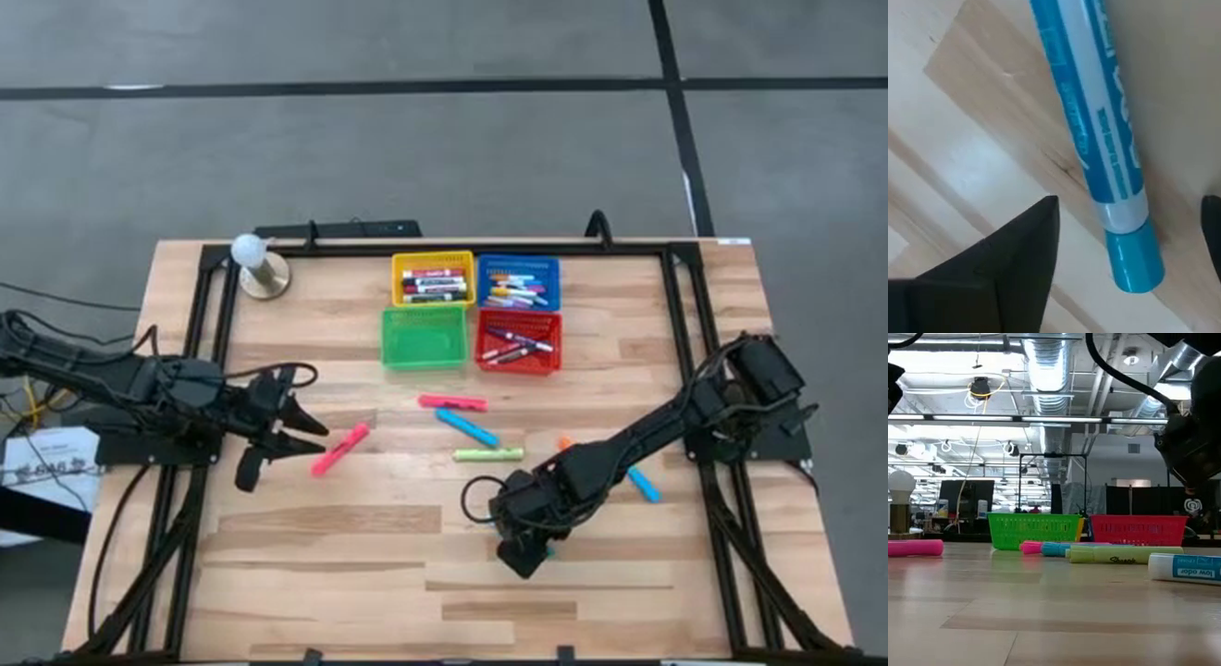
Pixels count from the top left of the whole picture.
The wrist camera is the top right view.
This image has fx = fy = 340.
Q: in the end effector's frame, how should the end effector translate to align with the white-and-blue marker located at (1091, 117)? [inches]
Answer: 0.5 inches left and 1.4 inches up.
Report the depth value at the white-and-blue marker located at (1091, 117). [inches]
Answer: Approx. 3.1 inches.
